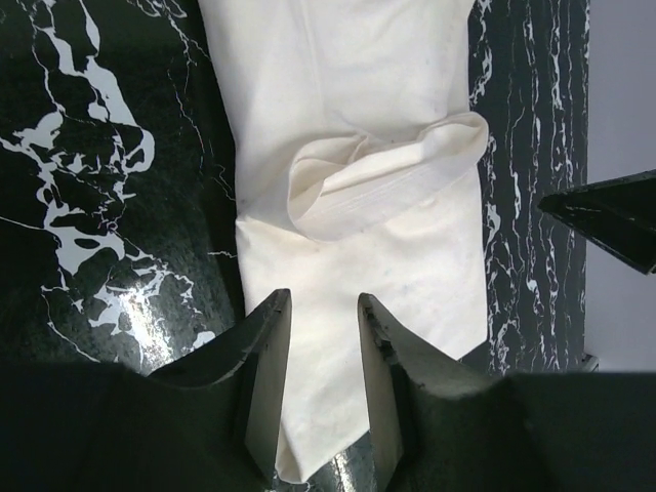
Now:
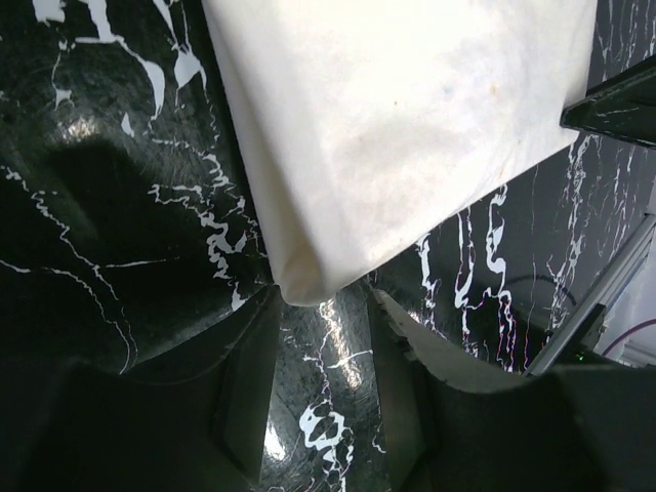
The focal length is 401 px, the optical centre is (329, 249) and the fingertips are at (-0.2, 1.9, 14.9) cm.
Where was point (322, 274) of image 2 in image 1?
[298, 469]
